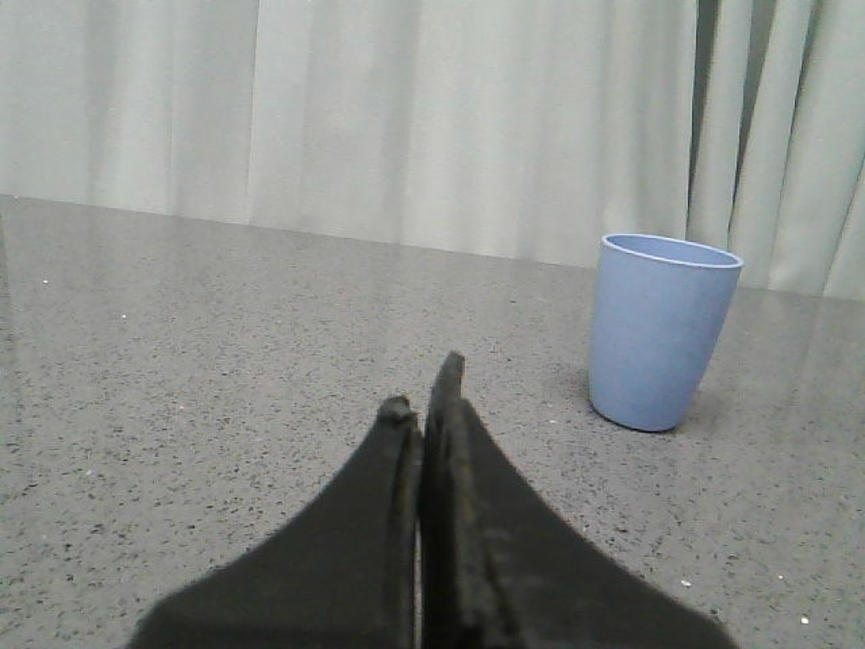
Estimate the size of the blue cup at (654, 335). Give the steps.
Real size ~ 12.1 cm
Opposite edges: (635, 427), (675, 239)
Size in pixels = sqrt((675 - 635)**2 + (427 - 239)**2) = 192 px
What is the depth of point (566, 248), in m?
0.801
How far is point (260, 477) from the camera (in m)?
0.298
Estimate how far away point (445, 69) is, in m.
0.737
